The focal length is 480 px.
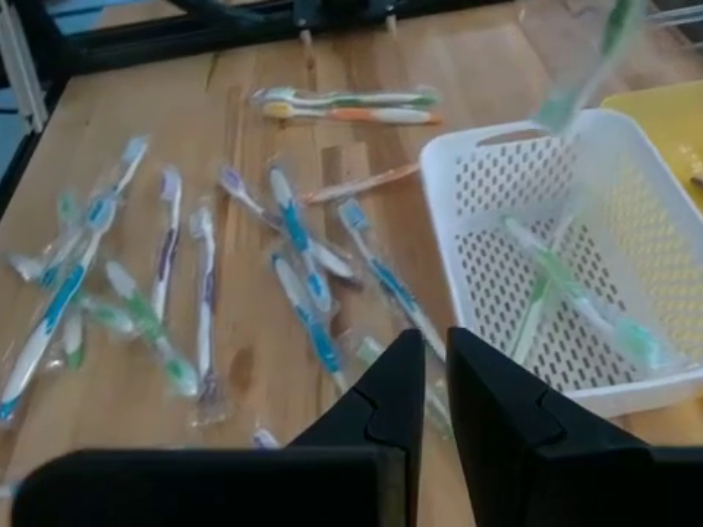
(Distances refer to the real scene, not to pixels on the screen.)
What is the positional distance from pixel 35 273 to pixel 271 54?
35.2cm

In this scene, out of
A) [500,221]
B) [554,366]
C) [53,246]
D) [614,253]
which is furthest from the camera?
[53,246]

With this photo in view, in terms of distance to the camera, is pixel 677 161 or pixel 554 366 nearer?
pixel 554 366

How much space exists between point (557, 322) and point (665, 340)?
0.07 metres

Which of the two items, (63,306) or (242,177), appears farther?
(242,177)

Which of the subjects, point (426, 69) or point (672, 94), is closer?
point (672, 94)

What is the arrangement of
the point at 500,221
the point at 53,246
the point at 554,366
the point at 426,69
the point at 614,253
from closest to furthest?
the point at 554,366 < the point at 614,253 < the point at 500,221 < the point at 53,246 < the point at 426,69

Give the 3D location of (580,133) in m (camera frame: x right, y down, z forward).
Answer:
(0.164, -0.093, 0.325)

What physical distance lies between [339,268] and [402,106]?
0.21 metres

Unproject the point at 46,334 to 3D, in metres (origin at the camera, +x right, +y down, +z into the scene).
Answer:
(-0.223, 0.052, 0.368)

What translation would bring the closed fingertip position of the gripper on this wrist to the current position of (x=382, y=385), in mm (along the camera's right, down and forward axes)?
(-16, 1, -33)

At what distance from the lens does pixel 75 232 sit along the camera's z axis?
16.64 inches

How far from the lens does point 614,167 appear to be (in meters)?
0.32

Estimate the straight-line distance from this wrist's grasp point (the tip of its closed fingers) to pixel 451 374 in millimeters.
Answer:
15

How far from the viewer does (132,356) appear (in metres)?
0.36

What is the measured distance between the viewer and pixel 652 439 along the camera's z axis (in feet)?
0.86

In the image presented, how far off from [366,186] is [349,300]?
0.386 ft

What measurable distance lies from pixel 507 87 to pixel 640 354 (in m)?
0.34

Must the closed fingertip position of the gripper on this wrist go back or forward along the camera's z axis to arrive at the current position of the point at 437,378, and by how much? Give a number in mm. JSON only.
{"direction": "forward", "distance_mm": 202}

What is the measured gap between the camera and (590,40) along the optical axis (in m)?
0.49

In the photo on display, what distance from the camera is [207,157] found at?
0.49 meters

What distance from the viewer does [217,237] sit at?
1.377 feet

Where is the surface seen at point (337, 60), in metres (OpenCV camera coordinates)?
(-0.015, -0.236, 0.554)

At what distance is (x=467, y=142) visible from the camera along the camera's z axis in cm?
32.7

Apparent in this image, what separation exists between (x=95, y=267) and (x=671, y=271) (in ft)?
1.42

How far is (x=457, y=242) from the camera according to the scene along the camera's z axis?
0.37 m

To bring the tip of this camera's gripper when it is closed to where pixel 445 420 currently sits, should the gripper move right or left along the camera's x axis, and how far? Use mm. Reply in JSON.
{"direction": "right", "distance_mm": 38}
